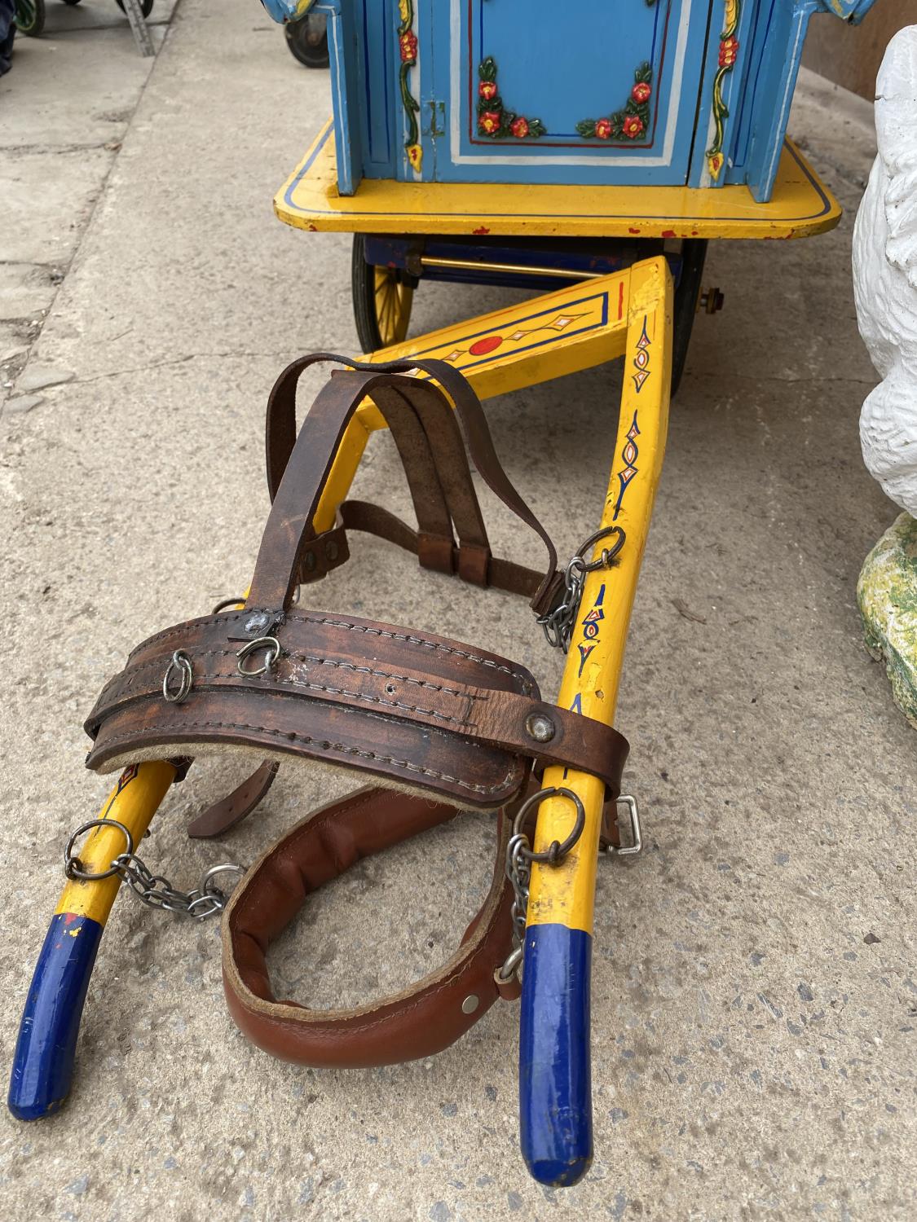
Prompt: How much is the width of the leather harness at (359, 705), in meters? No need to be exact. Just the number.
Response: 0.35

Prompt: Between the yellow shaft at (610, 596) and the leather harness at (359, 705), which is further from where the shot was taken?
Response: yellow shaft

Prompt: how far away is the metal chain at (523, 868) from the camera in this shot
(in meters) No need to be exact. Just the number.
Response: 0.71

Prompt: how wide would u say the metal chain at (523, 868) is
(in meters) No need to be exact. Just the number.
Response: 0.03

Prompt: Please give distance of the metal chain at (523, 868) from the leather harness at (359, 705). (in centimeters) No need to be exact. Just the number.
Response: 14

